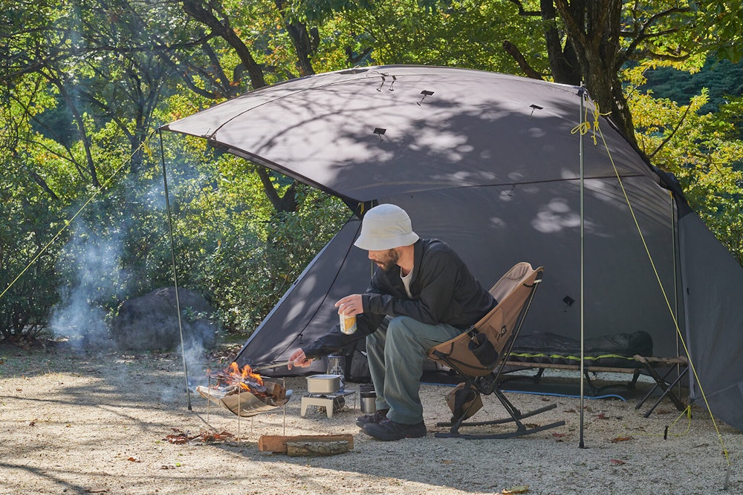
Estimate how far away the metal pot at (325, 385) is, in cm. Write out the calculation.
Endpoints: (307, 384), (341, 384)
Actual span ≈ 16.4 cm
Span in pixels = 341 - 307 = 34 px
Focal length ≈ 840 px
Distance = focal length * actual span / span in pixels = 840 * 16.4 / 34 = 405.2 cm
